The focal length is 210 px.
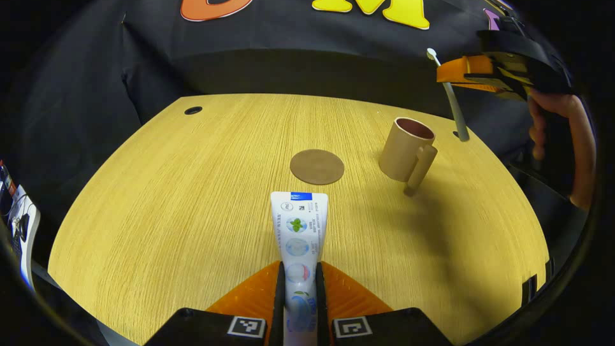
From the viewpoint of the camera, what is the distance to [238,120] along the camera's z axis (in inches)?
16.37

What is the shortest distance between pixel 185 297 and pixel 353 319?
18.7 cm

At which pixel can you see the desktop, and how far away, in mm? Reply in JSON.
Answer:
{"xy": [172, 216], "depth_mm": 218}

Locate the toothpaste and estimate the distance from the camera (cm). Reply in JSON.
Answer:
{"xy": [299, 237], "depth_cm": 13.0}

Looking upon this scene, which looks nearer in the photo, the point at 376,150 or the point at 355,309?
the point at 355,309

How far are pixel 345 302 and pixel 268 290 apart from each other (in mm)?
45

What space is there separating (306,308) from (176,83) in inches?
28.36

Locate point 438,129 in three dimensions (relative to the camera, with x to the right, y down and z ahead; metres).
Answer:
(0.377, -0.147, 0.483)

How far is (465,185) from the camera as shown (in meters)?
0.317

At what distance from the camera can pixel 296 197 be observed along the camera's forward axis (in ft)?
0.482

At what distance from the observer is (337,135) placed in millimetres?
396

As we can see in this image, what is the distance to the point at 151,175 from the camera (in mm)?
266

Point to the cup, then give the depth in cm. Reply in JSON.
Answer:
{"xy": [405, 149], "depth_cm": 27.3}

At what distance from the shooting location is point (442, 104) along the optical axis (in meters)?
0.539

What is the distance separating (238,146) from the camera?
13.44 inches

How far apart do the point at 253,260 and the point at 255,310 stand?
12.8cm

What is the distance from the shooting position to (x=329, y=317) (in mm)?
70

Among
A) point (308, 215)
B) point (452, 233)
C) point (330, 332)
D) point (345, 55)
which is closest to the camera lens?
point (330, 332)

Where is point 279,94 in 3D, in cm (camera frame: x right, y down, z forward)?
(-8.1, -26.1, 54.7)

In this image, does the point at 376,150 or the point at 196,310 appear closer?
the point at 196,310
